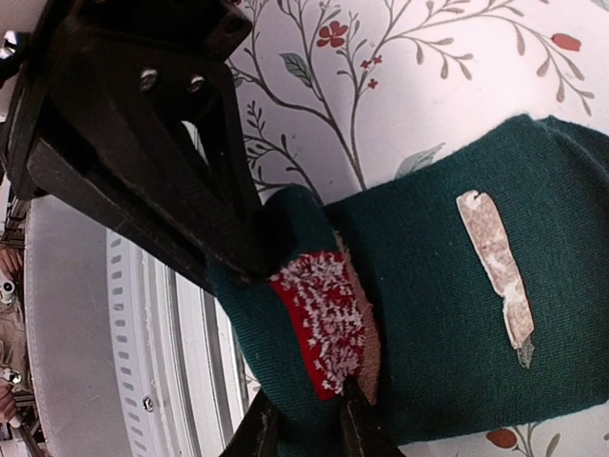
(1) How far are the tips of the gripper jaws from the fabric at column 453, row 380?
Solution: about 0.044 metres
